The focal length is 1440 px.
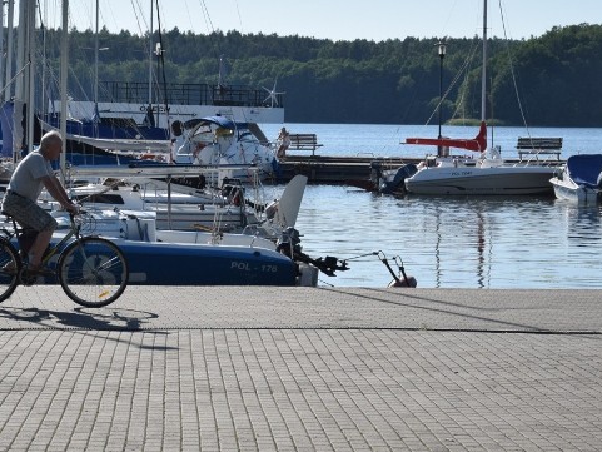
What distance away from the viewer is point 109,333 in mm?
11905

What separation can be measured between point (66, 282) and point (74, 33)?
3412 centimetres

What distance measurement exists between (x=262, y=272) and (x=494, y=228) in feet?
87.0

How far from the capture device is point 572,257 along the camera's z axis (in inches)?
1415

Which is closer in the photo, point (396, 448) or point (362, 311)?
point (396, 448)

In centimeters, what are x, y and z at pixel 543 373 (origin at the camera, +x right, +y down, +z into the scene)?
(172, 105, 1031)

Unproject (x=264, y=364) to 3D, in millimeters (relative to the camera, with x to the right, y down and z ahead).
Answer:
(-262, 1002, 10421)

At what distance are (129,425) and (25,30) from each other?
1781cm

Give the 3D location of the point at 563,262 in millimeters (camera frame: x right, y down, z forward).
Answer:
(6261, 862, 34638)

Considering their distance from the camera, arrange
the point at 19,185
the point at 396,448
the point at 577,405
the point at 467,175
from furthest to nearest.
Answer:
the point at 467,175 > the point at 19,185 > the point at 577,405 > the point at 396,448

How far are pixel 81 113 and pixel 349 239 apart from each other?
29109 mm

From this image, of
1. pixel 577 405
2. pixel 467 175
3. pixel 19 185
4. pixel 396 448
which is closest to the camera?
pixel 396 448

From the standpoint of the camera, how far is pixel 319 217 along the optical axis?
161 feet

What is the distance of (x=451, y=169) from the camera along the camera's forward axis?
59553 millimetres

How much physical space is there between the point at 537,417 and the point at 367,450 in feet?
4.79

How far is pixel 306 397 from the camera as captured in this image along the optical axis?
9.19 m

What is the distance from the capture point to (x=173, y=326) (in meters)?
12.3

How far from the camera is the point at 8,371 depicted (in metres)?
9.89

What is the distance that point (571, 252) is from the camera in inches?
1470

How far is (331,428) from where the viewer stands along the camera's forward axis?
27.0 feet

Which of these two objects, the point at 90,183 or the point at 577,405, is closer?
the point at 577,405

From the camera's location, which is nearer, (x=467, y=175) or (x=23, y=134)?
(x=23, y=134)

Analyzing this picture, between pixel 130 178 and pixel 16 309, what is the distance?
642 inches
